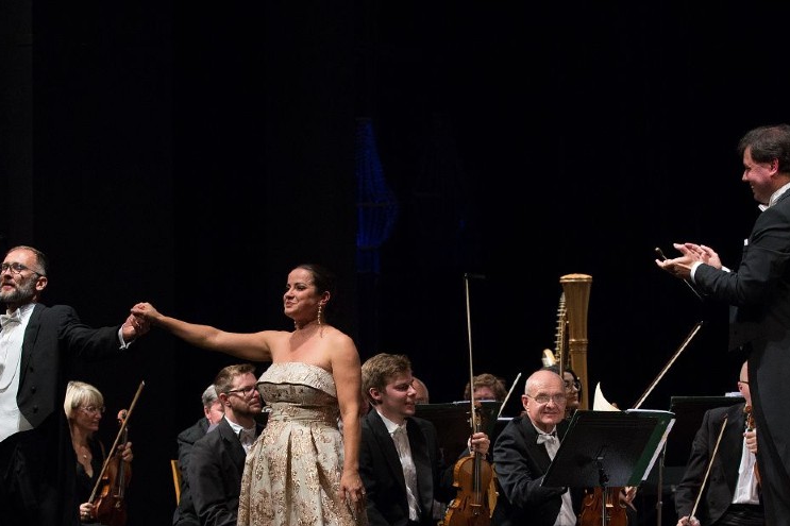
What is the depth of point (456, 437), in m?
13.703
